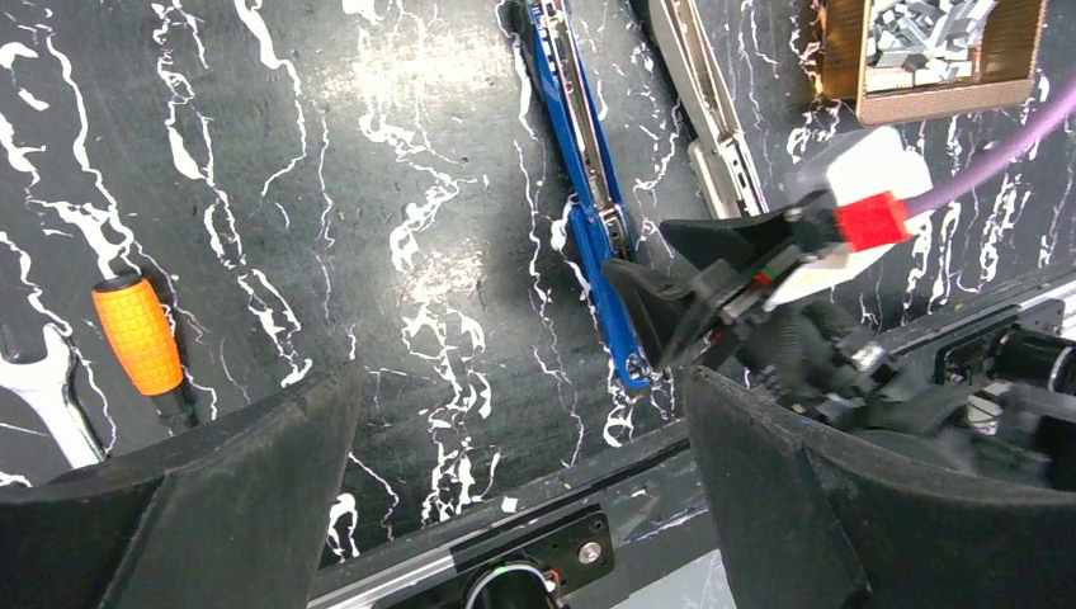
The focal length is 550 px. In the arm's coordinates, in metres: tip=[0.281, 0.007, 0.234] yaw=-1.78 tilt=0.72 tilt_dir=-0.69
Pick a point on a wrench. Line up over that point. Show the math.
Wrench: pixel (38, 379)
Spot straight below the gripper: (393, 257)
Gap right in the image: about -0.189 m
Gap up in the image: about -0.054 m
Image right, in the arm's axes = (cos(yaw), sin(yaw)) = (cos(-1.78), sin(-1.78)) = (-0.208, -0.978)
Image up, in the arm's axes = (-sin(yaw), cos(yaw)) = (0.978, -0.208)
Move = gap right * image right + gap up * image up = -0.189 * (-0.208, -0.978) + (-0.054) * (0.978, -0.208) = (-0.013, 0.196) m
New position = tip + move = (0.281, 0.007) + (-0.013, 0.196) = (0.268, 0.203) m
Length of the move = sqrt((-0.013)^2 + 0.196^2) = 0.196 m
Lined up before moving (within 0.02 m)? 0.196 >= 0.02, so no
